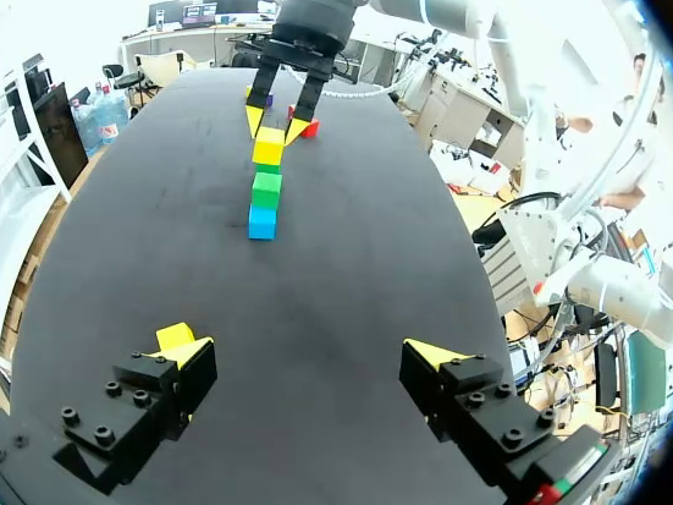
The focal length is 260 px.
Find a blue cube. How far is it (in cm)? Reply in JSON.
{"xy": [261, 218], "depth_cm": 29.0}
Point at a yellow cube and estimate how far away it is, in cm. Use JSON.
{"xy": [269, 142], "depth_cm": 25.4}
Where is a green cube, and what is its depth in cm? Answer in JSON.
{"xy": [266, 185], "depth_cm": 28.0}
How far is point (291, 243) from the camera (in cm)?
31.3
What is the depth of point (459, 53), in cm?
141.6
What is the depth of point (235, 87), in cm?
57.1
